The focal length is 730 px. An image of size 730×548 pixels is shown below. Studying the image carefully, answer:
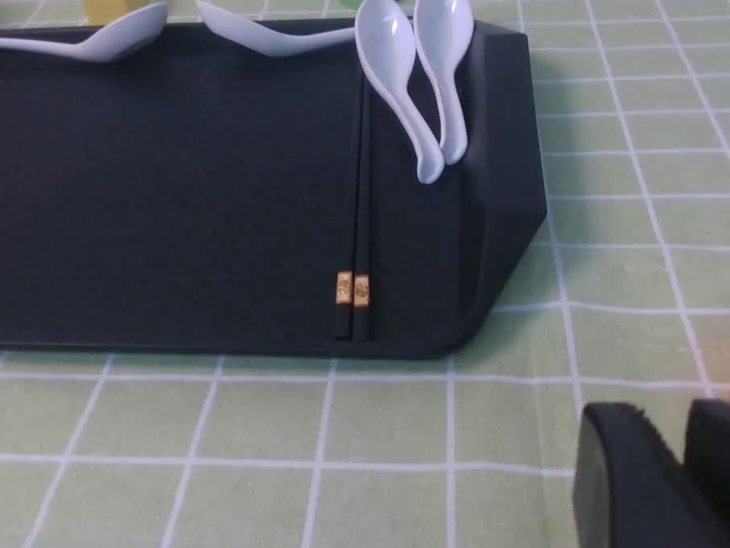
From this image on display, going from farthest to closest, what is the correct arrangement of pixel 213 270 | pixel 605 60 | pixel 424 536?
1. pixel 605 60
2. pixel 213 270
3. pixel 424 536

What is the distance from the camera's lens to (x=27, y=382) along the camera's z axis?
11.94 inches

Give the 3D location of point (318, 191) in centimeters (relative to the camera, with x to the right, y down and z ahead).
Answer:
(-2.3, -4.2, 37.1)

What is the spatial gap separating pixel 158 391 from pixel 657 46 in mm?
358

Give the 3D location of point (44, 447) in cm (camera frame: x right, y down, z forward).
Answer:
(-12.2, 6.6, 27.9)

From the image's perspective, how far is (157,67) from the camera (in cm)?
48.2

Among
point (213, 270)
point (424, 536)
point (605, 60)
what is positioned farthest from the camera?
point (605, 60)

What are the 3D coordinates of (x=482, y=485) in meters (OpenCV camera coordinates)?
(0.040, 0.072, 0.252)

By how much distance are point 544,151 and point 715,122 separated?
91 mm

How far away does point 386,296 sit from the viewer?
315 millimetres

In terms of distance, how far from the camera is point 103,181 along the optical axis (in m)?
0.396

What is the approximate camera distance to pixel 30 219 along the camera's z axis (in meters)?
0.377

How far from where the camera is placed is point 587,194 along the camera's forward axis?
35.8cm

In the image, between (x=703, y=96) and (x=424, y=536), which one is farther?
(x=703, y=96)

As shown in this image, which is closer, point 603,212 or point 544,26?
point 603,212

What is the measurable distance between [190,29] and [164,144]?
0.118 metres

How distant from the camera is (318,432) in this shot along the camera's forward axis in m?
0.273

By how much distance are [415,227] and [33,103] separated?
0.275 m

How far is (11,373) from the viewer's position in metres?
0.308

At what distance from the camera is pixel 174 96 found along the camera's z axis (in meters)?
0.453

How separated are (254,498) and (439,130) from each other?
8.69 inches

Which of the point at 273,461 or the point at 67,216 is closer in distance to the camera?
the point at 273,461

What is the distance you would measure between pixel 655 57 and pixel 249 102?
0.800ft
